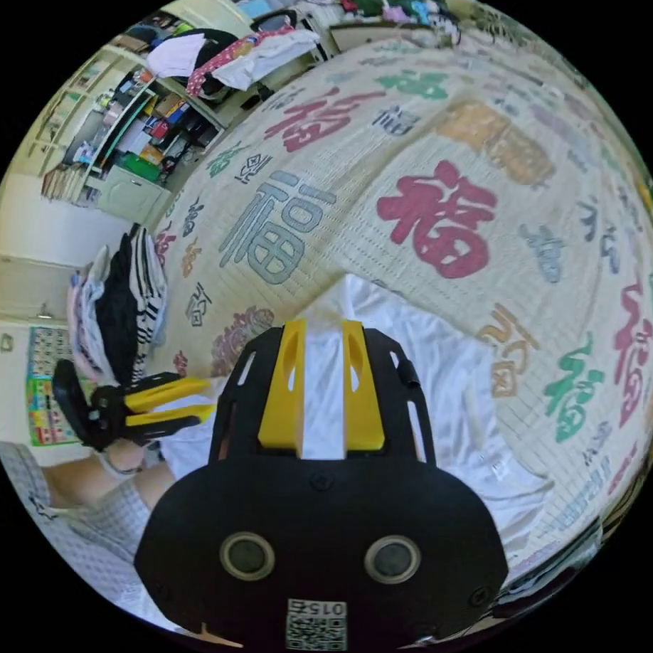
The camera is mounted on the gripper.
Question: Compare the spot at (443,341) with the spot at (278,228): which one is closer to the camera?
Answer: The spot at (443,341)

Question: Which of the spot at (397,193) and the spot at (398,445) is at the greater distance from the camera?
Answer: The spot at (397,193)

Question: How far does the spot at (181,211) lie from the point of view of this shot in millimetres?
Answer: Approx. 369 mm

